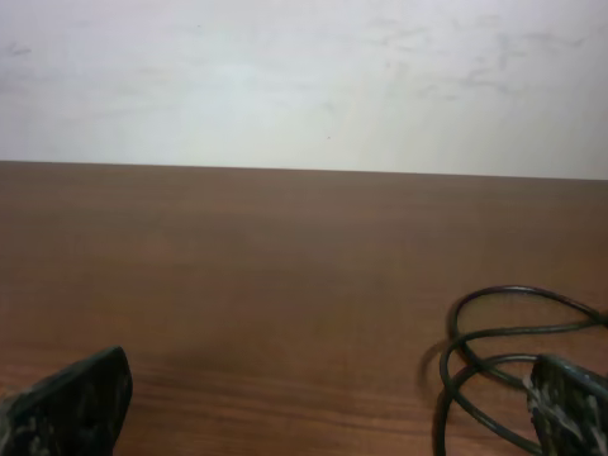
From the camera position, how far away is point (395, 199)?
542mm

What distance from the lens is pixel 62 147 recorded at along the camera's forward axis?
2.276 ft

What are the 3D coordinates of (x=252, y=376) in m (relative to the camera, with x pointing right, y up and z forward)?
(-0.037, -0.109, 0.305)

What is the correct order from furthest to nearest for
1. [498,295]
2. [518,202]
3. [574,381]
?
[518,202] → [498,295] → [574,381]

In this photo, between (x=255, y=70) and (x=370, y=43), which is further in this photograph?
(x=255, y=70)

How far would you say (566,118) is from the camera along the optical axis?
1.736 ft

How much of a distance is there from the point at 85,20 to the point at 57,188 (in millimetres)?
239

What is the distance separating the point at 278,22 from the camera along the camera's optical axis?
539mm

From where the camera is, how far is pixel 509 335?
0.323 m

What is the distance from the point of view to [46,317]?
14.77 inches

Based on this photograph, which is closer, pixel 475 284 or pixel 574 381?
pixel 574 381

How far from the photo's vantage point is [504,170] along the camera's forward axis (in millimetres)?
580

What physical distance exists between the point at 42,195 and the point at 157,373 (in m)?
0.420

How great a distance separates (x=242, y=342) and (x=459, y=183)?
0.397m

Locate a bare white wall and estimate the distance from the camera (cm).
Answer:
(312, 76), 56.6 cm

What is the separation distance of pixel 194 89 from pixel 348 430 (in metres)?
0.511

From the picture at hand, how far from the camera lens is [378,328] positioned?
0.339m

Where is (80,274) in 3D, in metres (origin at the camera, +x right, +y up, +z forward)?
(-0.225, -0.047, 0.431)
